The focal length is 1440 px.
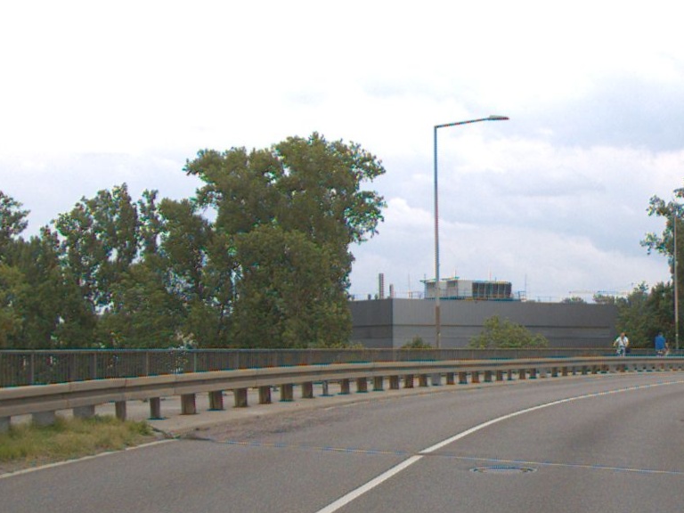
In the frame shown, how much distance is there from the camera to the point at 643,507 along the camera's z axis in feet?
41.9

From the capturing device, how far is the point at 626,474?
51.4ft

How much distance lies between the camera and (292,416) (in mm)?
24448

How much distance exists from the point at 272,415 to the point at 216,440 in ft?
14.4

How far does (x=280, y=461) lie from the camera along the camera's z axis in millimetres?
16679

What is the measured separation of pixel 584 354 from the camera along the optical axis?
180 ft

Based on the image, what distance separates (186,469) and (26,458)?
1.76 m

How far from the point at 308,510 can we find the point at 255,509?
45 cm

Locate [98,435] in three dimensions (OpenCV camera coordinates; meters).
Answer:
(-2.95, 2.09, 17.98)

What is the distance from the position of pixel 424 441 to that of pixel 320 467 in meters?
3.75

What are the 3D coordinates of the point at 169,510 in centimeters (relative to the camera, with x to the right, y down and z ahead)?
(-144, 205, 1233)

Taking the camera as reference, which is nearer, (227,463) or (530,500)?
(530,500)

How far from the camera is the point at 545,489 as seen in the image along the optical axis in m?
14.2

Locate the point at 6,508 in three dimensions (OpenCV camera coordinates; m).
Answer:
(-2.78, 2.02, 12.40)

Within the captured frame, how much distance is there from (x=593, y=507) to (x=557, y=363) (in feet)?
131

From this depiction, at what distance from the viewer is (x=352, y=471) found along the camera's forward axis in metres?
15.7

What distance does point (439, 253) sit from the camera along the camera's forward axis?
50228 mm

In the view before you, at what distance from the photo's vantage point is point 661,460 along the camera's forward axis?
17331 millimetres

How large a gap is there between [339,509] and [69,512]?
222cm
